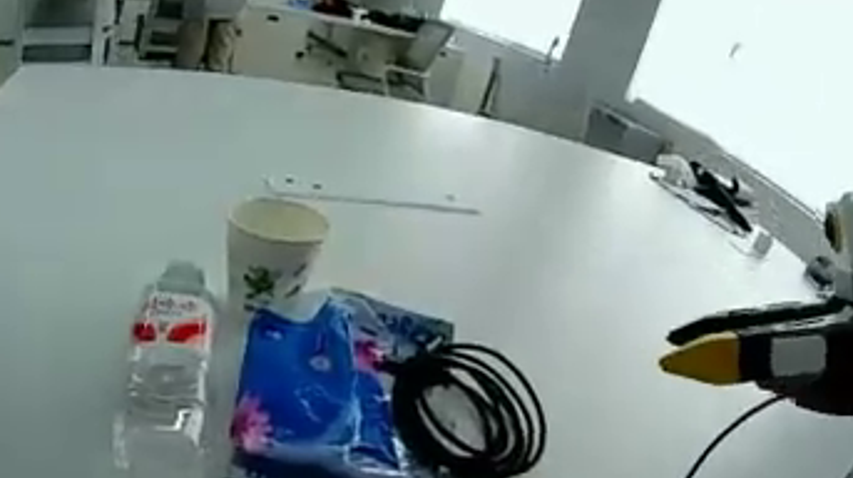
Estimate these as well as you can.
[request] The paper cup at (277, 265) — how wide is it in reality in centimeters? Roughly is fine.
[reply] 6
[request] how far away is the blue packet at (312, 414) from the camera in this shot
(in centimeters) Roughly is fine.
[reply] 29
